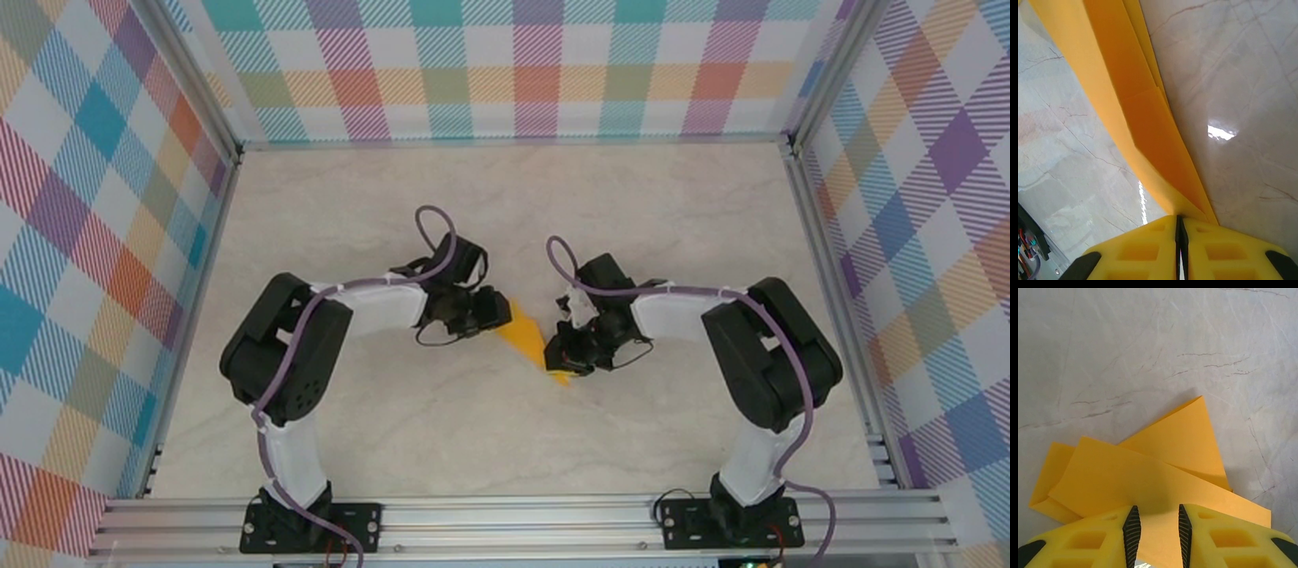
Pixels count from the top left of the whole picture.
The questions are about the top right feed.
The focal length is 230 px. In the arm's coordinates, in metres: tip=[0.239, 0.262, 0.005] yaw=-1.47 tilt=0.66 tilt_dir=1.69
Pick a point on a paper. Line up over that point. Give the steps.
Paper: pixel (1142, 116)
Going straight down, the gripper lands at: (1184, 226)
Offset right in the image ≈ -0.011 m
Offset up in the image ≈ 0.046 m
Image right, in the arm's axes = (cos(yaw), sin(yaw)) = (cos(-1.47), sin(-1.47)) = (0.101, -0.995)
Image up, in the arm's axes = (-sin(yaw), cos(yaw)) = (0.995, 0.101)
Move = offset right * image right + offset up * image up = -0.011 * (0.101, -0.995) + 0.046 * (0.995, 0.101) = (0.045, 0.016) m
Goal = tip + move = (0.239, 0.262) + (0.045, 0.016) = (0.284, 0.278) m
Length of the move = sqrt(0.045^2 + 0.016^2) = 0.048 m
Lined up before moving (within 0.02 m)? 0.048 >= 0.02, so no
